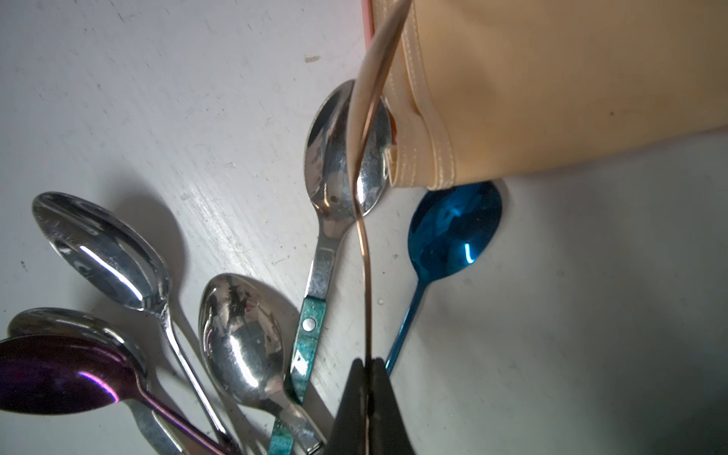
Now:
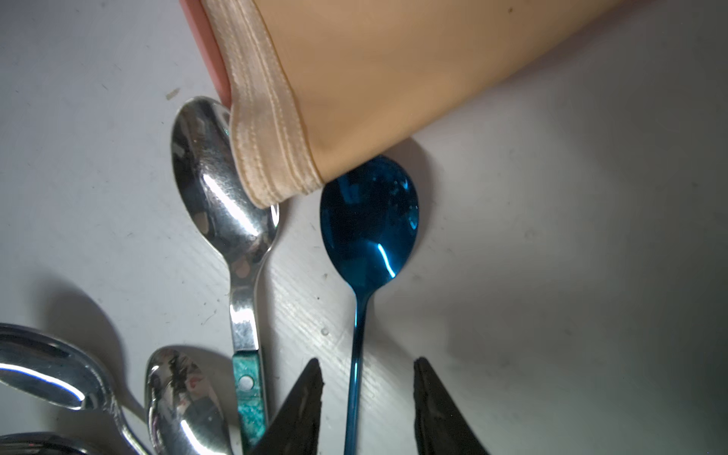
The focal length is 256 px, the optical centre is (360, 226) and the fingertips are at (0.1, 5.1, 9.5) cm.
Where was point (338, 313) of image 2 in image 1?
[397, 289]
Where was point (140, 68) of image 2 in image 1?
[289, 26]
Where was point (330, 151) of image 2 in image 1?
[466, 165]
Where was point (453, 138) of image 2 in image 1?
[531, 188]
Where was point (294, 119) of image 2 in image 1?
[443, 131]
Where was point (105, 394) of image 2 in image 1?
[162, 300]
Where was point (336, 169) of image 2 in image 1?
[466, 179]
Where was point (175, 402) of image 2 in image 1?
[230, 321]
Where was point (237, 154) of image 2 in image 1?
[401, 142]
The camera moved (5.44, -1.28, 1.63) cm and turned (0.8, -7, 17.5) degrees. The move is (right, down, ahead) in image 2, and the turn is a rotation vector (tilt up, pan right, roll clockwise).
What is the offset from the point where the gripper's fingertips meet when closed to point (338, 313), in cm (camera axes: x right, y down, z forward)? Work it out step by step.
Same point in image 1: (397, 289)
Lens distortion: small
Without the rotation = (397, 289) rotated by (-0.8, 7, -17.5) degrees = (448, 275)
Shift in x = 448 − 338 = 110 px
Pixels from centre = 448 − 360 = 88 px
Depth = (focal length × move right − pixels from centre × move ahead) / shift = (256 × 5.44 − 88 × 1.63) / 110 = (1392.64 − 143.44) / 110 = 1249.2 / 110 = 11.4 cm
Right of the camera ≈ -1.0 cm
Down from the camera ≈ 3.6 cm
Offset = (right, down, depth) − fingertips = (-1.0, 3.6, 11.4) − (0.1, 5.1, 9.5) = (-1.1, -1.5, 1.9) cm
Is that point where the fingertips would close? no
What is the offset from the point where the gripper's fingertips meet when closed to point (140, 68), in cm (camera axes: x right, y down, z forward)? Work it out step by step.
Same point in image 1: (289, 26)
Lens distortion: small
Without the rotation = (289, 26) rotated by (-0.8, 7, -17.5) degrees = (269, 64)
Shift in x = 269 − 140 = 129 px
Pixels from centre = 269 − 360 = -91 px
Depth = (focal length × move right − pixels from centre × move ahead) / shift = (256 × 5.44 − (-91) × 1.63) / 129 = (1392.64 − (-148.33)) / 129 = 1540.97 / 129 = 11.9 cm
Right of the camera ≈ -10.3 cm
Down from the camera ≈ -6.9 cm
Offset = (right, down, depth) − fingertips = (-10.3, -6.9, 11.9) − (0.1, 5.1, 9.5) = (-10.4, -12.0, 2.4) cm
Is that point where the fingertips would close? no
